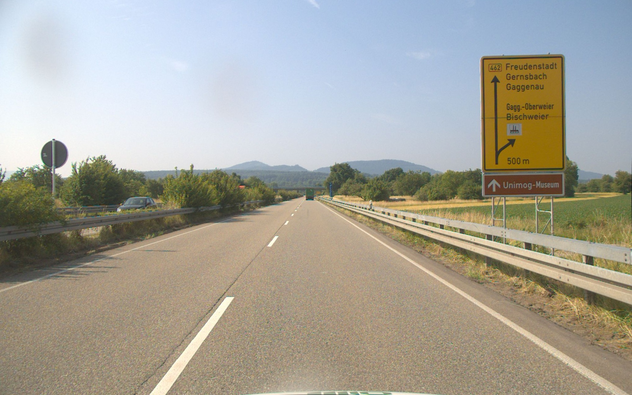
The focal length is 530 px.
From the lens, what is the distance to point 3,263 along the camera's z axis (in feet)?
37.9

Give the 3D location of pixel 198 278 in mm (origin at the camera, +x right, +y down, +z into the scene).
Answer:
(-2252, 1476, 9773)

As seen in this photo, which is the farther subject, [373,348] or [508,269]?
[508,269]

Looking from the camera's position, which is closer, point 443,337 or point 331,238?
point 443,337

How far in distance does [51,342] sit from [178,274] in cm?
483

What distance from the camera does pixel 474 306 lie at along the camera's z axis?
7.60m

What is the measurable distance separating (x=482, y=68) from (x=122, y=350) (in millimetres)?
12784

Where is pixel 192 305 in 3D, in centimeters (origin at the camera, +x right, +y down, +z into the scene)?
(-182, 150, 753)

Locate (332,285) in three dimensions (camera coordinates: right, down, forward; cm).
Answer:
(19, 152, 932)

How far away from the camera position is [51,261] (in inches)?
527

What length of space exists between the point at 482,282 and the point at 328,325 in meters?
4.85

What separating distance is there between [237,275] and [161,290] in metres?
1.97

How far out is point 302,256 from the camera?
1369 centimetres

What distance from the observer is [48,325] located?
6323 mm

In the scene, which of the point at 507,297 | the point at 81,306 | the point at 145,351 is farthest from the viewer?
the point at 507,297

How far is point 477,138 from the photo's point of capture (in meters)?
15.7

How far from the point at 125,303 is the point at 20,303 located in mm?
1430

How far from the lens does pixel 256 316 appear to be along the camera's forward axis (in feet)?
22.5

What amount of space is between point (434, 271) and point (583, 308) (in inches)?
162

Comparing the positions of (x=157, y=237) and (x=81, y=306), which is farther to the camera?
(x=157, y=237)

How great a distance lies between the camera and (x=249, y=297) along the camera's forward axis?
8.08m

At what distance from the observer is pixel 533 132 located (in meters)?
15.3

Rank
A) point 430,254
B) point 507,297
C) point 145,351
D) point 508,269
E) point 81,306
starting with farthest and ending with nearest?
point 430,254 → point 508,269 → point 507,297 → point 81,306 → point 145,351
